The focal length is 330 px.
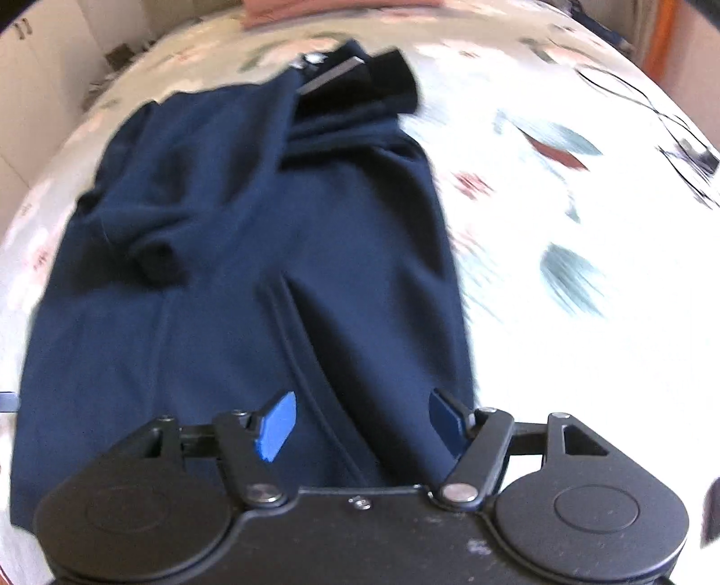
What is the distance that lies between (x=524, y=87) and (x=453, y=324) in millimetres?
455

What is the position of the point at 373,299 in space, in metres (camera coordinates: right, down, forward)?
(0.009, -0.013, 0.266)

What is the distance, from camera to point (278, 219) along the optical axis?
313mm

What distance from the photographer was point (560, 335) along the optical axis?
9.39 inches

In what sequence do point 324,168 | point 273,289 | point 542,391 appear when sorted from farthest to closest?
point 324,168 → point 273,289 → point 542,391

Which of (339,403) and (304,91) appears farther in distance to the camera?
(304,91)

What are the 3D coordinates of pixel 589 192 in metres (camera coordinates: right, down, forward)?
(0.260, -0.141, 0.300)

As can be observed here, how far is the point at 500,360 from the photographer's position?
23.6 centimetres

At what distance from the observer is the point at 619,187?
301mm

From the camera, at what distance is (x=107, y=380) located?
260 mm

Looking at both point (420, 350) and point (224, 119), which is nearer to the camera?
point (420, 350)

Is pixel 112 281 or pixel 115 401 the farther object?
pixel 112 281

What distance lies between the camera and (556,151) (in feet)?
1.084

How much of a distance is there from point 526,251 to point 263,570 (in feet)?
0.996

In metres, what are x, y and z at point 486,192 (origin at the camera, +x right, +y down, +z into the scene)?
(0.125, -0.125, 0.307)

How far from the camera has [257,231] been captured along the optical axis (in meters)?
0.311

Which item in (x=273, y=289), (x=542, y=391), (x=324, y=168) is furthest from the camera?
(x=324, y=168)

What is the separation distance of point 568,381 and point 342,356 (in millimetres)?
177

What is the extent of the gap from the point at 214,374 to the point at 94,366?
163 mm

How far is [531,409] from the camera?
0.216m

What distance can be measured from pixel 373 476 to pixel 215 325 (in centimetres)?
18.2

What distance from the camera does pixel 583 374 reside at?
0.222 m

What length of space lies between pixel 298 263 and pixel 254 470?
0.241 metres
